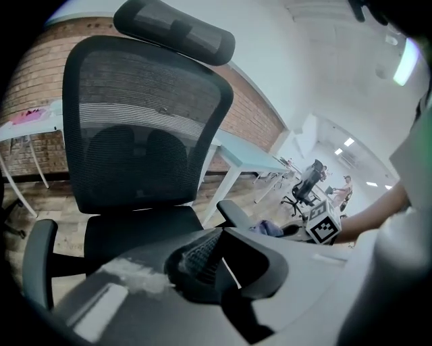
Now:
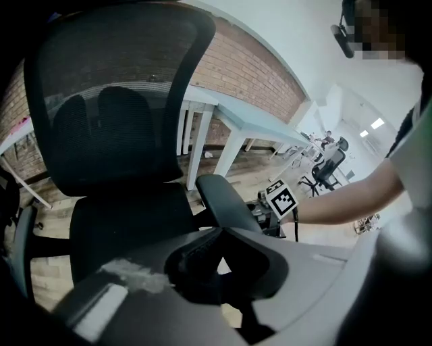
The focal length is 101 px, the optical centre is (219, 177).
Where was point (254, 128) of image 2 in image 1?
[249, 165]
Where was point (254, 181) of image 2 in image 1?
[241, 203]
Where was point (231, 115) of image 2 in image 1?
[230, 154]
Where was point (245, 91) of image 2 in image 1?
[235, 126]
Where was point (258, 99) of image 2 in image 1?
[245, 132]
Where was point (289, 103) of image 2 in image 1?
[270, 134]
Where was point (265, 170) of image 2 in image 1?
[251, 193]
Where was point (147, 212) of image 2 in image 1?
[168, 231]
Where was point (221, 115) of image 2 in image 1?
[222, 153]
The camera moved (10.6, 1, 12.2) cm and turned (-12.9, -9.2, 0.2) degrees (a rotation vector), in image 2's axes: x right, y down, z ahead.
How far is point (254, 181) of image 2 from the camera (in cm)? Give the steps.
Match in image 1: (241, 203)
Lens distortion: small
Without the rotation = (241, 203) rotated by (12.9, 9.2, -0.2) degrees = (258, 180)
Shift in x = 258 - 254 = 4 px, too small to triangulate
Depth: about 132.7 cm
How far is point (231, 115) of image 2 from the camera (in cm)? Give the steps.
Match in image 1: (230, 154)
Lens distortion: too large to triangulate
Depth: about 36.7 cm
